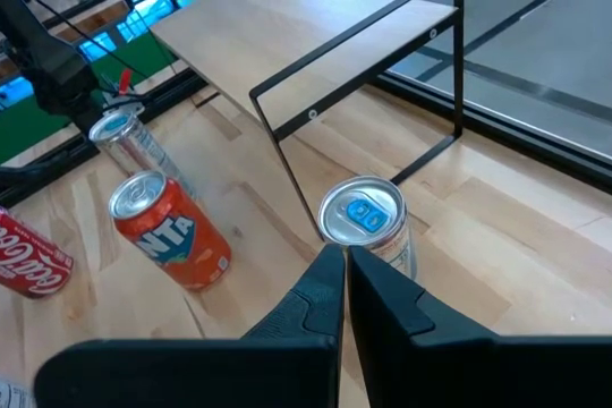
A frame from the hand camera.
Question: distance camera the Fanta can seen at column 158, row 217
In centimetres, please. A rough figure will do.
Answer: Approximately 30 cm.

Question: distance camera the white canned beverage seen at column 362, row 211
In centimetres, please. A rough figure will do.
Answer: Approximately 21 cm.

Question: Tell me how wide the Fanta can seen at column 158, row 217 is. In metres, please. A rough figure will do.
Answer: Approximately 0.06 m.

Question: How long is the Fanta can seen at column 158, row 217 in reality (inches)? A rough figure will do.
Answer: Around 5 in long.

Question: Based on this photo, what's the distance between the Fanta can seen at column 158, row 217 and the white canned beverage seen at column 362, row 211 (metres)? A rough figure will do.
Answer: They're about 0.18 m apart.

